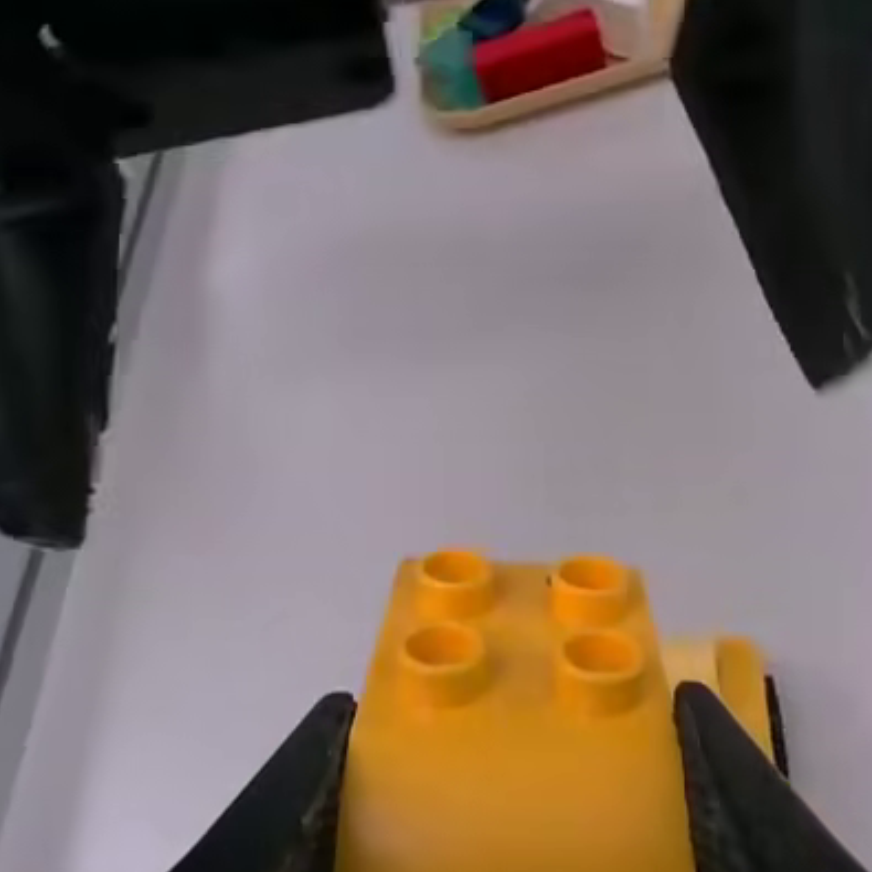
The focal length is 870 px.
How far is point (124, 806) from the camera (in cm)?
29.2
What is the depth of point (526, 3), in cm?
44.1
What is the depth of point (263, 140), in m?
0.504
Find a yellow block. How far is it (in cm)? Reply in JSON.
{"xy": [515, 784], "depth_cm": 7.5}
